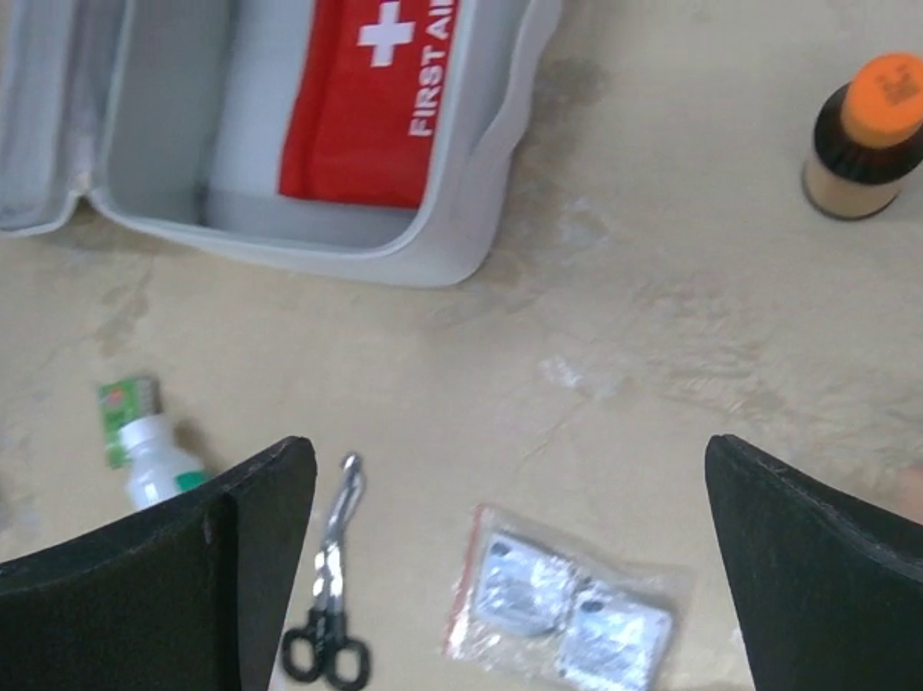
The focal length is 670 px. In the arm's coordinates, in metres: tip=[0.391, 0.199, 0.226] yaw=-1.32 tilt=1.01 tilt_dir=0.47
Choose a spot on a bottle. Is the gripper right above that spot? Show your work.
Bottle: pixel (876, 123)
Spot straight below the gripper: (646, 436)
Offset right in the image ≈ 0.097 m
Offset up in the image ≈ 0.112 m
Image right, in the arm's axes = (cos(yaw), sin(yaw)) = (cos(-1.32), sin(-1.32)) = (0.248, -0.969)
Image up, in the arm's axes = (-sin(yaw), cos(yaw)) = (0.969, 0.248)
Move = offset right * image right + offset up * image up = 0.097 * (0.248, -0.969) + 0.112 * (0.969, 0.248) = (0.133, -0.066) m
Target = tip + move = (0.391, 0.199) + (0.133, -0.066) = (0.524, 0.133) m
Length of the move = sqrt(0.133^2 + (-0.066)^2) = 0.148 m
Lined up (within 0.02 m)? 0.148 >= 0.02, so no
